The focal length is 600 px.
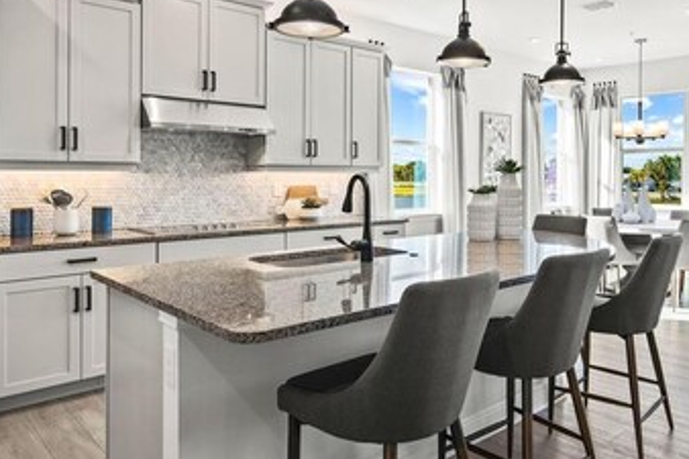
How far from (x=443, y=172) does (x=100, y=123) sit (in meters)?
3.62

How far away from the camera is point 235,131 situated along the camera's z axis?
180 inches

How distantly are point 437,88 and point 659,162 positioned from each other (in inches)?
140

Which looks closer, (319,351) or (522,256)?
(319,351)

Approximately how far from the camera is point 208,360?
205 centimetres

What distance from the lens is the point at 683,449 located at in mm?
2811

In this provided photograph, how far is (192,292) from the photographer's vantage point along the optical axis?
6.71 ft

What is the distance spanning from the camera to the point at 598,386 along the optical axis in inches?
143

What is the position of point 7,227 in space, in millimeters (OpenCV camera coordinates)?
(-2090, -38, 4091)

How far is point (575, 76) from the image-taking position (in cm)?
334

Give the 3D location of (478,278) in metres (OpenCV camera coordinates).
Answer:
(0.38, 0.13, 1.69)

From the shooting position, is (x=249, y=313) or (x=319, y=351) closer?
(x=249, y=313)

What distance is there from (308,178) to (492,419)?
290 cm

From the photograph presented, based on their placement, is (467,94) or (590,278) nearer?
(590,278)

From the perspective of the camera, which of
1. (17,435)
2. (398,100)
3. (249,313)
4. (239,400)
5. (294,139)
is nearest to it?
(249,313)

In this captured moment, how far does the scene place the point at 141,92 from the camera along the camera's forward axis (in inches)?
165

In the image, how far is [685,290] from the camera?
6.47 metres

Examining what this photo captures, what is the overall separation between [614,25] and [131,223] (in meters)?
4.94

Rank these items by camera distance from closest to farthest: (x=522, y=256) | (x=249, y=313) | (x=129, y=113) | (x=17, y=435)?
(x=249, y=313)
(x=522, y=256)
(x=17, y=435)
(x=129, y=113)

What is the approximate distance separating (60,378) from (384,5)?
386cm

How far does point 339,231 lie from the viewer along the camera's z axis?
493 cm

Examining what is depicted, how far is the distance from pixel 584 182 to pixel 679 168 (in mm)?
1278

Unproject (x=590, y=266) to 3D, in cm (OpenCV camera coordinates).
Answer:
(90, 13, 212)
